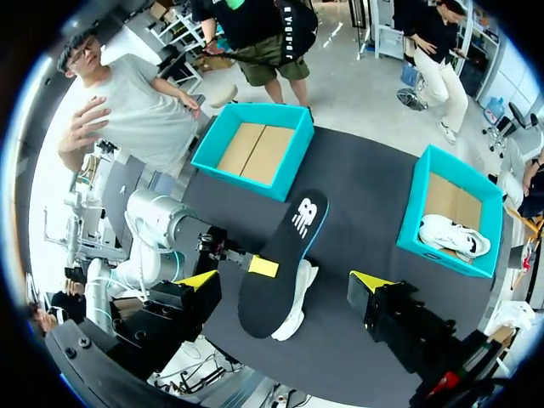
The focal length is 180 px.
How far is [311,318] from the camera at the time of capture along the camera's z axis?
49.0 cm

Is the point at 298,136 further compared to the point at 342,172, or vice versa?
the point at 342,172

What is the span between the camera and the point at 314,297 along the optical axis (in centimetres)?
50.5

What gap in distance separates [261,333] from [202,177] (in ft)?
2.33

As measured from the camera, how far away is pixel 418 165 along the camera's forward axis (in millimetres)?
456

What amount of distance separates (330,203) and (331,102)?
1547 millimetres

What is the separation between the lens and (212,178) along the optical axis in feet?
2.39

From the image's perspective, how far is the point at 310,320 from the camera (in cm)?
48.9

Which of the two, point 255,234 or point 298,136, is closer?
point 298,136

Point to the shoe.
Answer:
[300,310]

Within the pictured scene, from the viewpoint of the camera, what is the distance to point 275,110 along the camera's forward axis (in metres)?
0.57

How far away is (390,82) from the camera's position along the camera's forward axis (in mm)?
1451

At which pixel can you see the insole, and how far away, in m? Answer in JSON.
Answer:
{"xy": [281, 263], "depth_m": 0.253}

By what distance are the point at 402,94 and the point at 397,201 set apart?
171.0cm

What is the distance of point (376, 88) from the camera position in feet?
4.88

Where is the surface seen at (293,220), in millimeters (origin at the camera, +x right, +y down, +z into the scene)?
(12, 17, 266)

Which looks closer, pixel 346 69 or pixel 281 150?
pixel 281 150

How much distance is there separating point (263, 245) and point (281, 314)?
14.43 inches

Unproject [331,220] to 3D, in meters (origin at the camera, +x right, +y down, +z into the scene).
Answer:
(0.146, 0.035, 0.547)
